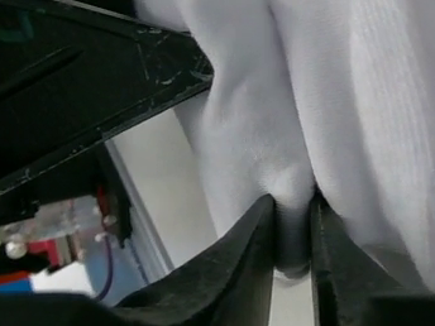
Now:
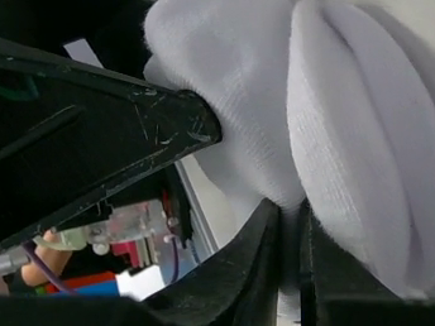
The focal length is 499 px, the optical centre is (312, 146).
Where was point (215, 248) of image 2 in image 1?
[162, 248]
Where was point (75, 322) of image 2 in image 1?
on the gripper
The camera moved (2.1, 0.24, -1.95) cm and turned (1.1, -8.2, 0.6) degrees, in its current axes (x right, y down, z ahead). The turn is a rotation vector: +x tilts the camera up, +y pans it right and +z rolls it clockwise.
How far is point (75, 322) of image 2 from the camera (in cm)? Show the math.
In image 1: it moves with the camera, so can't triangulate
Depth by eye ≈ 3.3 cm
